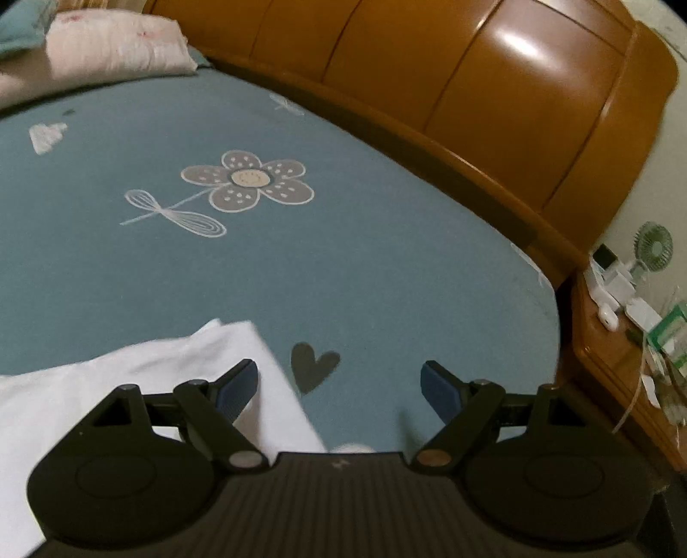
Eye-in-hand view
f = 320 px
Input: Which is the far one, the spot at pixel [583, 122] or the spot at pixel [116, 327]?
Output: It's the spot at pixel [583, 122].
Input: Which sits closer to the camera, the spot at pixel [568, 270] or the spot at pixel [404, 258], in this frame?
Output: It looks like the spot at pixel [404, 258] is nearer.
Input: Is the spot at pixel [297, 73] more remote from the camera than the teal bedsheet near [343, 258]?
Output: Yes.
Input: camera to the spot at pixel [188, 121] distance pls
(Unit: centimeters)
Output: Maybe 42.7 centimetres.
